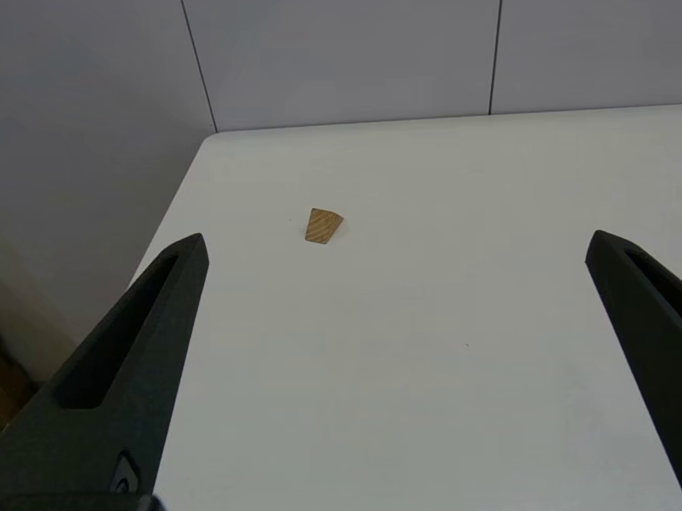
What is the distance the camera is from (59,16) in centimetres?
67.3

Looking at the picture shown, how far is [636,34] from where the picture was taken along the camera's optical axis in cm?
64.0

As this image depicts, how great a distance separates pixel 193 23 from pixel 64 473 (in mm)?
701

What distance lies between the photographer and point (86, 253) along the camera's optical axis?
0.945 metres

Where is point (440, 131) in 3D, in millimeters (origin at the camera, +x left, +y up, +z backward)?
(-139, 172, -697)

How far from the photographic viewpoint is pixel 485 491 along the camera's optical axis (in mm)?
311

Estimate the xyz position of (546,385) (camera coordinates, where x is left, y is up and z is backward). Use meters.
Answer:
(-0.153, -0.097, -0.366)

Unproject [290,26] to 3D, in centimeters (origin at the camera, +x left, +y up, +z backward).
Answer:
(6.3, 29.4, -66.1)

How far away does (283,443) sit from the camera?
0.353m

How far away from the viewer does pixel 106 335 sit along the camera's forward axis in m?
0.089

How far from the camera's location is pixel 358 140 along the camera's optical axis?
693 mm

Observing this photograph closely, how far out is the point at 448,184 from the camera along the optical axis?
589mm

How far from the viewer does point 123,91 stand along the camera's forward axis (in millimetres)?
733

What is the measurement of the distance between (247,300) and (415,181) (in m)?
0.255

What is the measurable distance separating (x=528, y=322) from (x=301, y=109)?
18.34 inches

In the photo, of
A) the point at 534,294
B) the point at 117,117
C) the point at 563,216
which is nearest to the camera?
the point at 534,294

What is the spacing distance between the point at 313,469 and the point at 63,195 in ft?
2.381

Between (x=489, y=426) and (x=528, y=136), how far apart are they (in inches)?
17.66

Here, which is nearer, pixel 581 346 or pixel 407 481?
pixel 407 481

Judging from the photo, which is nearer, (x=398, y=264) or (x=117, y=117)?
(x=398, y=264)

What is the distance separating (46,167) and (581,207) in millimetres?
788

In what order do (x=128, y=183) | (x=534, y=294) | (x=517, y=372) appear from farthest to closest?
(x=128, y=183) > (x=534, y=294) > (x=517, y=372)

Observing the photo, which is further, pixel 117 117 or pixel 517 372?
pixel 117 117
